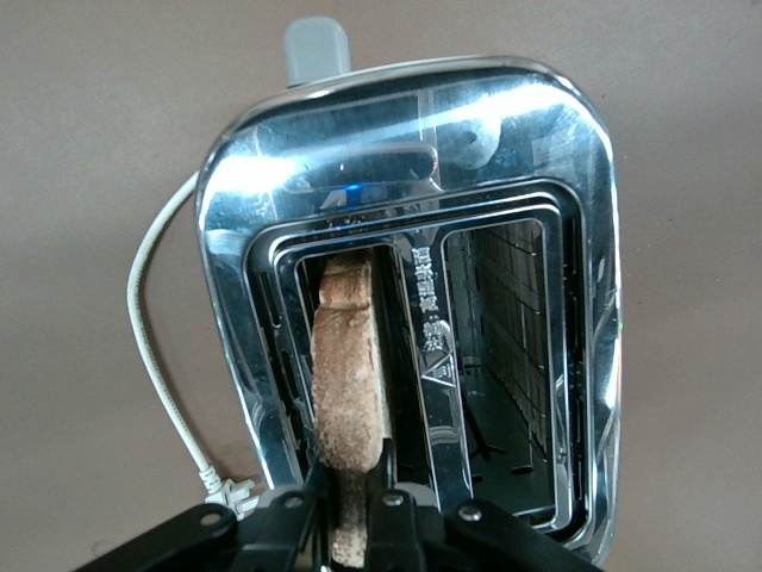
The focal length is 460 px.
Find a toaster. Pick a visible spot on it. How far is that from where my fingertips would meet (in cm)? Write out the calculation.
Where the fingertips would meet: pixel (355, 465), depth ≈ 16.4 cm
Toaster: pixel (461, 167), depth ≈ 15.0 cm
Forward = object depth - fingertip depth = 15.0 - 16.4 = -1.4 cm
Right of the fingertips ≈ 3.5 cm
Down from the fingertips ≈ -10.2 cm
Total distance = √(forward² + right² + down²) = √((-1.4)² + 3.5² + (-10.2)²) = 10.9 cm
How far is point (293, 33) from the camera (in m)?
0.191
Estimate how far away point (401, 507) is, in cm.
11.4
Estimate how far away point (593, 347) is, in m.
0.179
